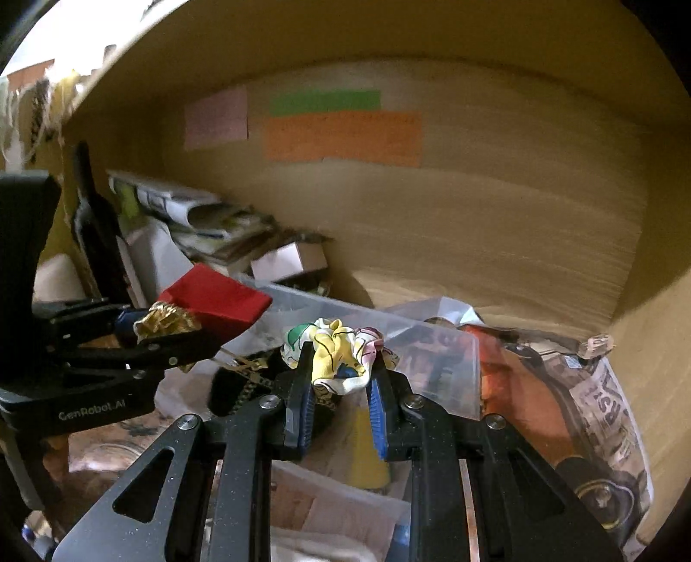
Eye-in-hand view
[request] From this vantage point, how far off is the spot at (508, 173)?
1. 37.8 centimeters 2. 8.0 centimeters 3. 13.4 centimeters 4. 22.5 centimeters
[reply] 4
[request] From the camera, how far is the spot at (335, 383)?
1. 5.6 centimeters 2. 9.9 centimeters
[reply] 2
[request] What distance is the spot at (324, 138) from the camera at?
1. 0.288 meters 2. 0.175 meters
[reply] 1
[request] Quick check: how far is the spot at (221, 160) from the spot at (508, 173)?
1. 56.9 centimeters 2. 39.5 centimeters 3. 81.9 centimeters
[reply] 2
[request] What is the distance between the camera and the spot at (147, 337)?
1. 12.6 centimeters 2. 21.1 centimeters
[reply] 1
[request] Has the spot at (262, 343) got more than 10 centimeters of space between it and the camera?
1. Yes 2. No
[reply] 1
